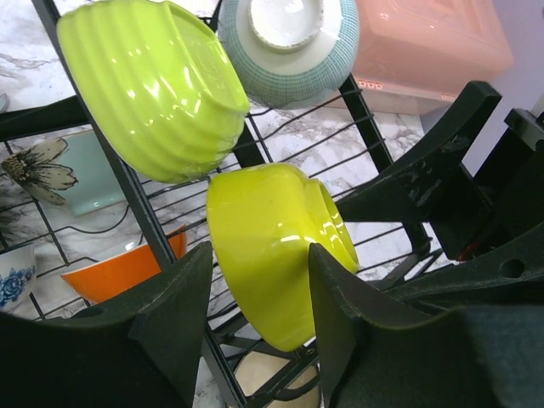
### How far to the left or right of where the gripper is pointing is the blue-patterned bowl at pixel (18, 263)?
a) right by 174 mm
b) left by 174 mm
b)

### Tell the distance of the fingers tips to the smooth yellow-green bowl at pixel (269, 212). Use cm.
2.0 cm

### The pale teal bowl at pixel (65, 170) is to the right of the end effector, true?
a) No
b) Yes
a)

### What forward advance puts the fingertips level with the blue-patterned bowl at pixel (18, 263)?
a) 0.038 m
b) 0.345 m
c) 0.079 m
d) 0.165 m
a)

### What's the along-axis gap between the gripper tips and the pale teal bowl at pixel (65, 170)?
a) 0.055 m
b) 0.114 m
b)

